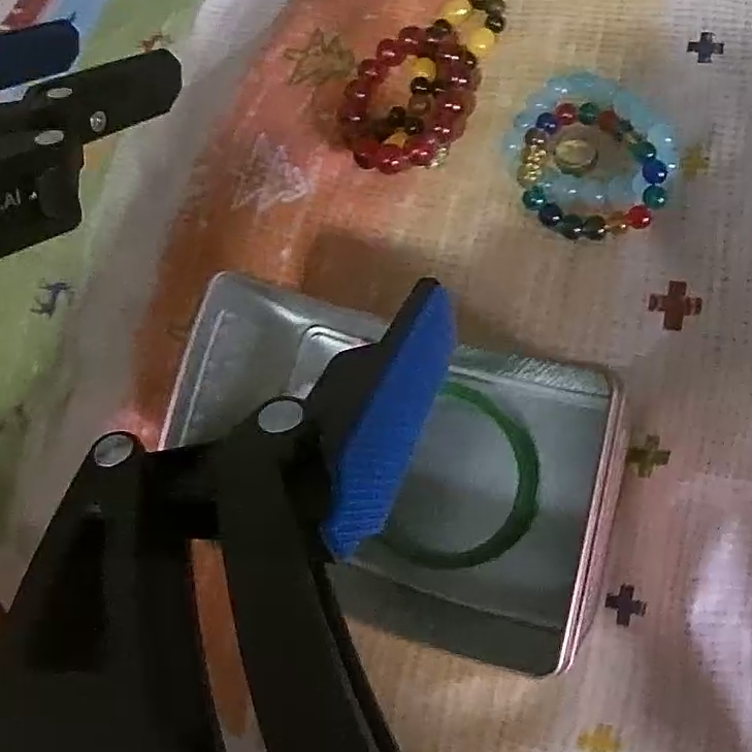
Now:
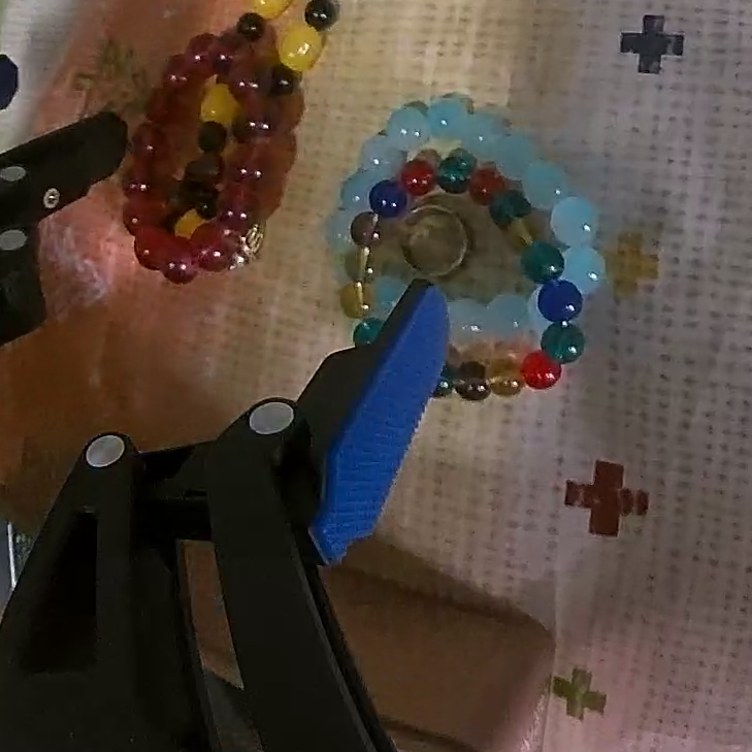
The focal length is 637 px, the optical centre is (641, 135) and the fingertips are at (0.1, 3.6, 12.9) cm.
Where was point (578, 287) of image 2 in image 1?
[663, 169]
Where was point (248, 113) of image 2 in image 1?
[449, 74]
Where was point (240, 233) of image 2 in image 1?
[437, 146]
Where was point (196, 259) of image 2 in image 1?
[406, 157]
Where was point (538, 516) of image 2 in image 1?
[631, 315]
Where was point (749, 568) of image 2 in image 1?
out of view
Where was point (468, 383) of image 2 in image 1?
[592, 228]
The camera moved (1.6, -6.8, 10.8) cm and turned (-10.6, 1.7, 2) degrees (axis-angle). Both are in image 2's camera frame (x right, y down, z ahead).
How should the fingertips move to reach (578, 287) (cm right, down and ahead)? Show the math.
Same point in image 1: (663, 169)
Lens distortion: small
With the camera's turn undone = (663, 169) rotated by (10.6, -1.7, -2) degrees = (643, 50)
Shift in y = 50 - 287 = -237 px
Pixels from centre = 50 - 135 = -85 px
Depth = (focal length × move down - pixels from centre × move ahead) / shift = (637 × (-6.8) - (-85) × 10.8) / (-237) = (-4331.6 - (-918)) / (-237) = -3413.6 / (-237) = 14.4 cm
Right of the camera = (x - centre x) × depth / focal length = (578 - 641) × 14.4 / 637 = -1.4 cm
Down from the camera = (y - centre y) × depth / focal length = (287 - 135) × 14.4 / 637 = 3.4 cm
Offset = (right, down, depth) - fingertips = (-1.4, 3.4, 14.4) - (0.1, 3.6, 12.9) = (-1.5, -0.2, 1.5) cm
Between the fingers? maybe
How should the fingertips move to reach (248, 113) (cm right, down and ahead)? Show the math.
Same point in image 1: (449, 74)
Lens distortion: too large to triangulate
Depth ≈ 15.5 cm
Right of the camera ≈ -11.1 cm
Down from the camera ≈ -0.6 cm
Offset = (right, down, depth) - fingertips = (-11.1, -0.6, 15.5) - (0.1, 3.6, 12.9) = (-11.2, -4.2, 2.6) cm
Between the fingers? no
